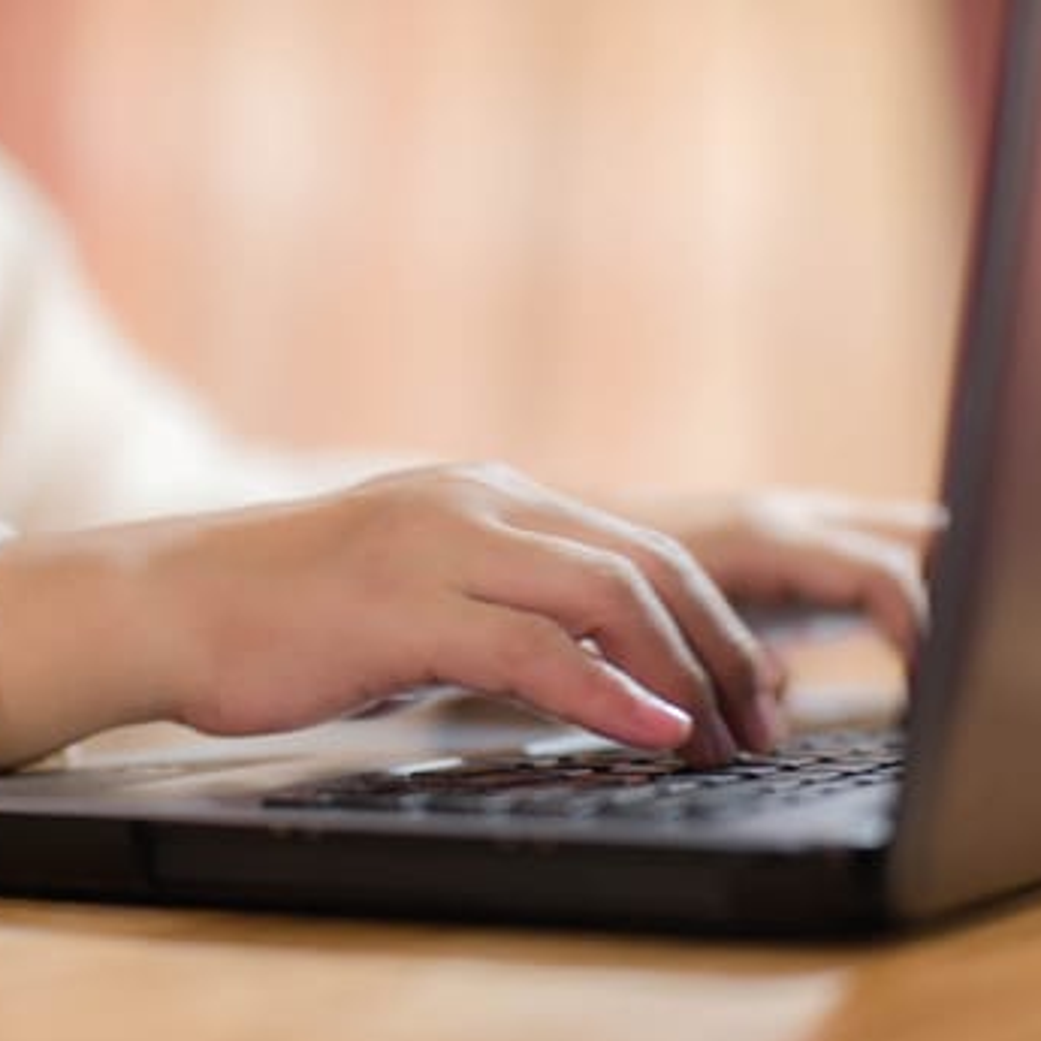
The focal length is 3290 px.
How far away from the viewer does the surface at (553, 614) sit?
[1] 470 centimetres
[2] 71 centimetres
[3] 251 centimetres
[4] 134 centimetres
[2]

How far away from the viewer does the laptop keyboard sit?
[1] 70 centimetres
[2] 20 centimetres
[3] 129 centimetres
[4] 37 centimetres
[1]

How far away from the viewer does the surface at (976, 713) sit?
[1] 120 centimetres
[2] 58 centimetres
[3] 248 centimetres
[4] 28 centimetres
[2]

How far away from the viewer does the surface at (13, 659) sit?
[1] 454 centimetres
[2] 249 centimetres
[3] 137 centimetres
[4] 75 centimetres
[4]

